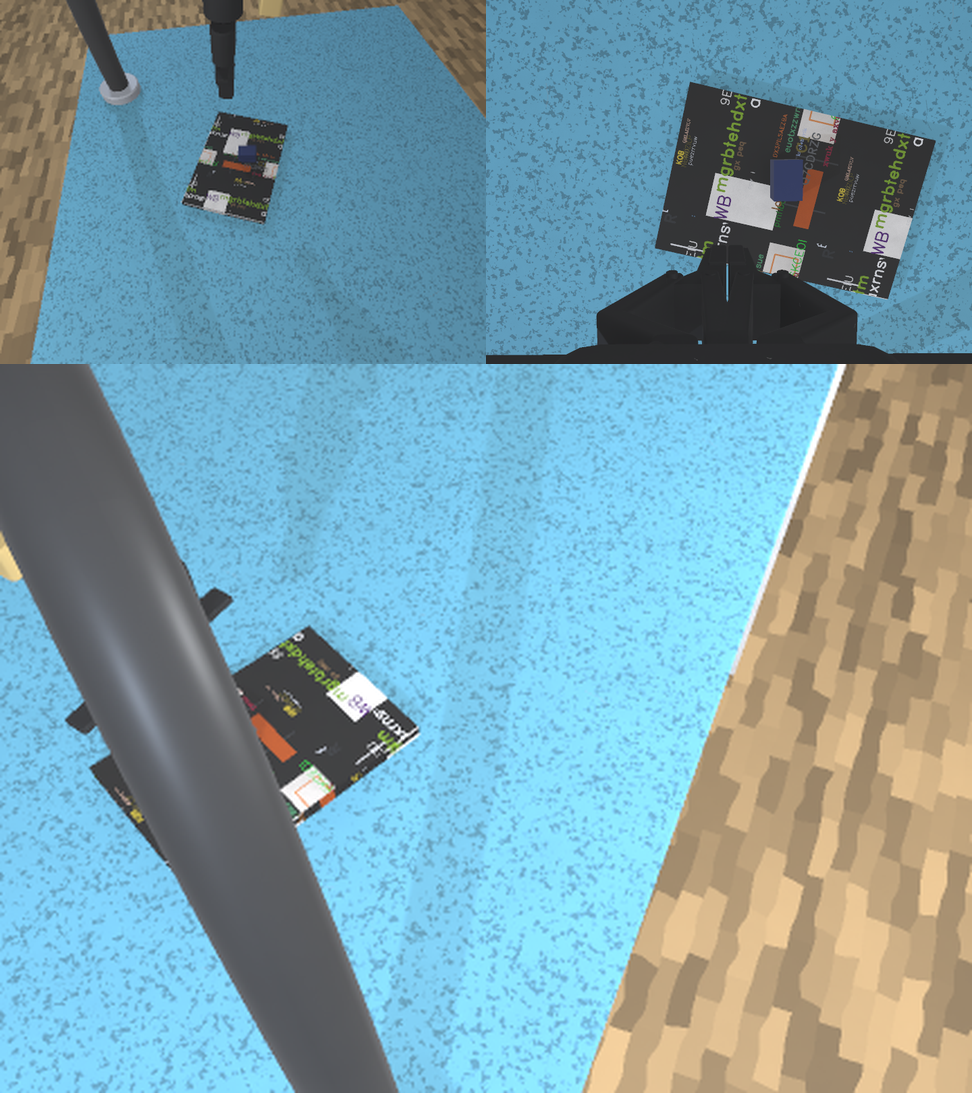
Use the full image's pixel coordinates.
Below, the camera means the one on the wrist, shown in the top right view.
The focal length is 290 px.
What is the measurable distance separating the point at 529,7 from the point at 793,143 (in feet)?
0.880

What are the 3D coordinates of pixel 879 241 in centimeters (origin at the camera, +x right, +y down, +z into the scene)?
(14.3, 5.6, 27.2)

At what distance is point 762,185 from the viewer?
10.47 inches

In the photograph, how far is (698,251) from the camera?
27.2cm

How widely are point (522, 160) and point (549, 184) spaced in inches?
1.30

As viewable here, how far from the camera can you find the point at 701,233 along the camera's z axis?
0.887ft

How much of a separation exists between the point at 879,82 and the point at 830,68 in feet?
0.159

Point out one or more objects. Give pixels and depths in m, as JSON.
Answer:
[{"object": "block", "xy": [786, 180], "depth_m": 0.244}, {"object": "book", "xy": [838, 190], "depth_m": 0.267}]

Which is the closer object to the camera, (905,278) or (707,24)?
(707,24)

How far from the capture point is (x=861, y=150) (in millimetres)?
263

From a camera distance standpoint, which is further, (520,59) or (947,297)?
(947,297)

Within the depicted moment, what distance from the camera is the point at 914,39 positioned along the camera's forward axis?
265mm

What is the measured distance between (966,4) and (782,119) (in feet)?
0.650

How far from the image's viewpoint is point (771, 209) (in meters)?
0.268

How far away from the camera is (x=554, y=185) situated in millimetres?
277

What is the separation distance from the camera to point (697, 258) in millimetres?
286

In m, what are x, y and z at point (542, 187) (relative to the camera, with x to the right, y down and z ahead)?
(-0.180, 0.005, 0.277)
